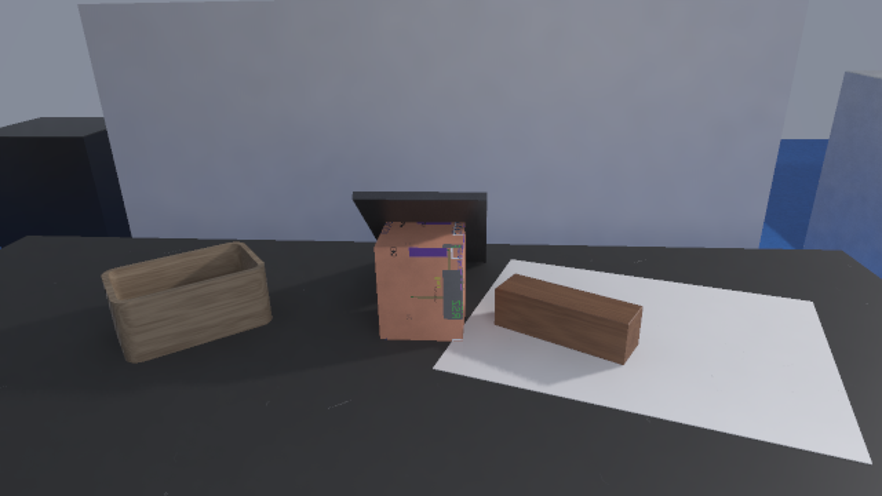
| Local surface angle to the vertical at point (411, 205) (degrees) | 49 |
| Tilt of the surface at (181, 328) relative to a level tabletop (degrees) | 90 |
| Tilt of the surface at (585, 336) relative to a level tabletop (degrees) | 90 |
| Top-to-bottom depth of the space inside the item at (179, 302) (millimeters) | 60 |
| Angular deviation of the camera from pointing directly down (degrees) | 67 |
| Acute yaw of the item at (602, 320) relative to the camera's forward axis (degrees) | 55 |
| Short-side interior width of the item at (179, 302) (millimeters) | 83 |
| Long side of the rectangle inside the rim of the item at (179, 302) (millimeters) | 137 |
